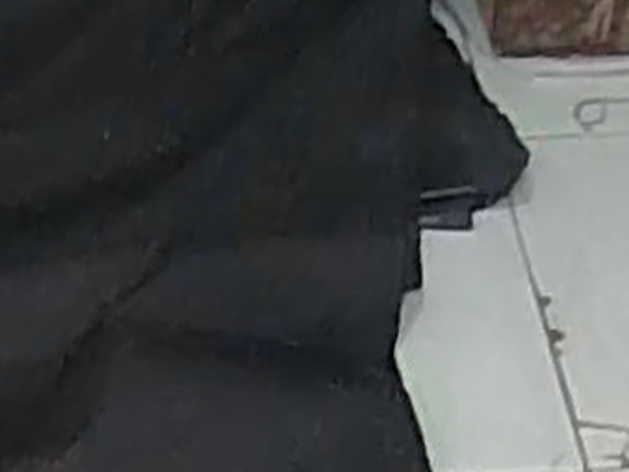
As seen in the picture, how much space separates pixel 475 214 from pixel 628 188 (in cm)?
20.0

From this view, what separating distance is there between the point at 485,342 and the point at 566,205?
196mm

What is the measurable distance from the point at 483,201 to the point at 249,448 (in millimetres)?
335

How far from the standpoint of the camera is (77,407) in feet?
2.978

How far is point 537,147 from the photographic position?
3.979ft

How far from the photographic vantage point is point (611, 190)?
4.122 feet

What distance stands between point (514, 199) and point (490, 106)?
15.7 centimetres

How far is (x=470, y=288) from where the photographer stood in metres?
1.109

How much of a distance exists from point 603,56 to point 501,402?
41.1 cm

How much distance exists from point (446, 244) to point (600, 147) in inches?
8.26

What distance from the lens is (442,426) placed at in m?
1.051

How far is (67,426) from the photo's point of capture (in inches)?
35.51

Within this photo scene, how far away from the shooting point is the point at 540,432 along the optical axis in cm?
107.9

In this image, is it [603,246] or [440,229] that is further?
[603,246]

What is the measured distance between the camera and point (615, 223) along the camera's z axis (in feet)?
4.176

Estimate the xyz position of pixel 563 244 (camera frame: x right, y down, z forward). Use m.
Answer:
(0.216, 0.007, 1.253)

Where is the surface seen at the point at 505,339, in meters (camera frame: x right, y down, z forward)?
(0.146, 0.079, 1.103)

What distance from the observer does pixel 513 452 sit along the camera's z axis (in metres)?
1.067

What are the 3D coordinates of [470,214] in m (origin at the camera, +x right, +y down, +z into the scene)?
(0.123, -0.017, 1.131)
